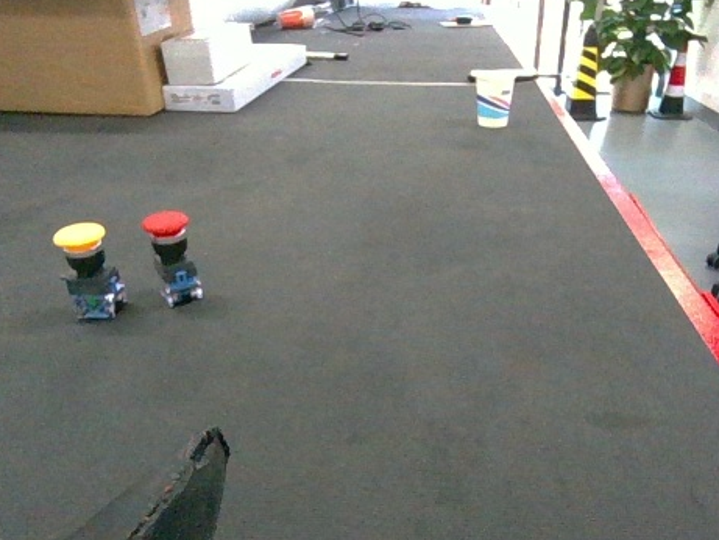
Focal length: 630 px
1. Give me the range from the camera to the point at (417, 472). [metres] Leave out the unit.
0.380
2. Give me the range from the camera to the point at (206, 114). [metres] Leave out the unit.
1.206
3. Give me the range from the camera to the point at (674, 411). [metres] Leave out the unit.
0.420
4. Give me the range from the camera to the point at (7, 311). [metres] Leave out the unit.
0.580
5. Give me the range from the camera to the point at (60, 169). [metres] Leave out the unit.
0.943
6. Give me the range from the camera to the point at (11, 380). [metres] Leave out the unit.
0.487
